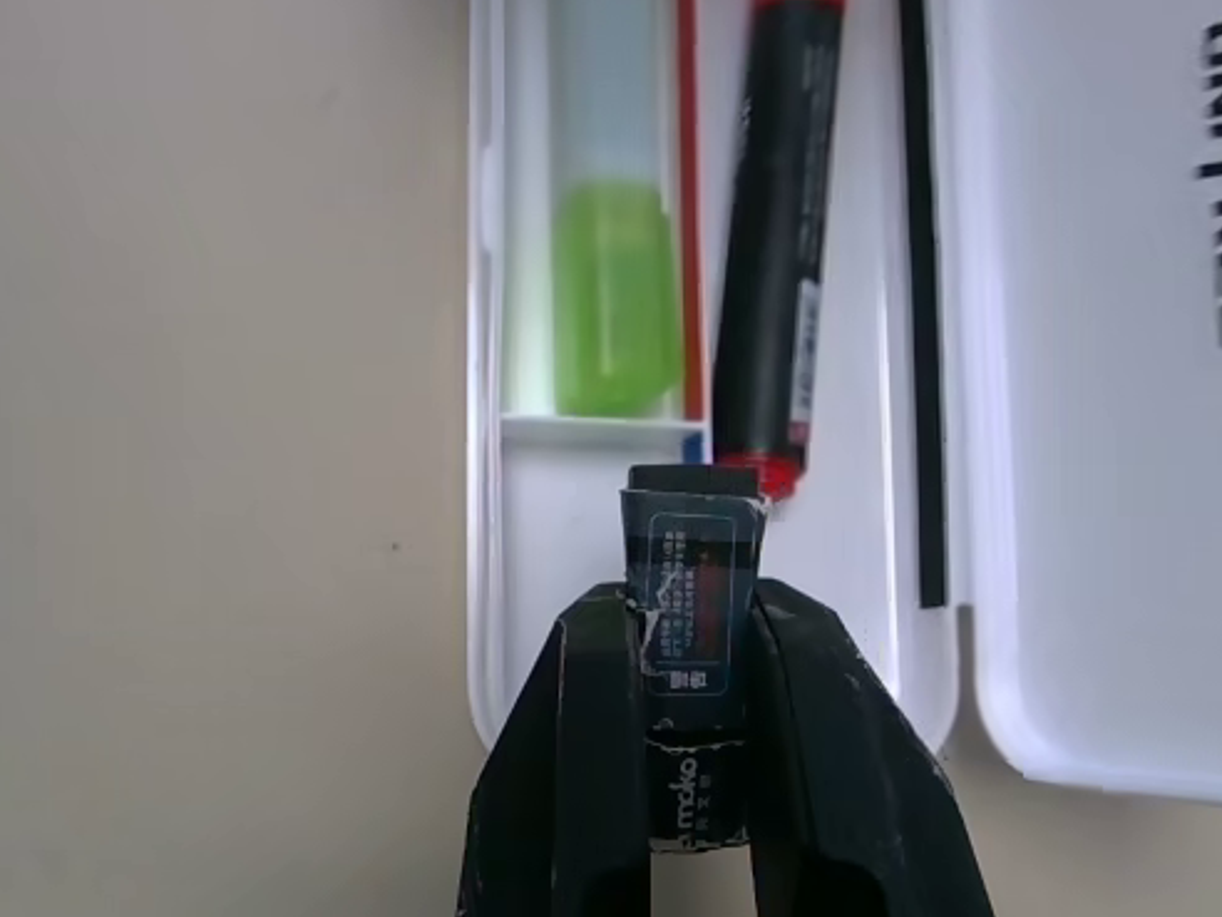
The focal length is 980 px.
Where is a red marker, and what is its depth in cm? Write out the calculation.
Position in the image: (766, 344)
Edge pixels: (730, 226), (822, 233)
Size in the image = sqrt((822 - 730)^2 + (233 - 226)^2) = 92 px
True size: about 1.7 cm
Distance = focal length * true size / size in the image = 980 * 1.7 / 92 = 18.1 cm
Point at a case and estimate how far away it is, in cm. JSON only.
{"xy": [1185, 500], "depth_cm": 15.6}
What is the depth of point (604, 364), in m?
0.17
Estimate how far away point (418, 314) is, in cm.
17.5
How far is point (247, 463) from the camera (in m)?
0.17
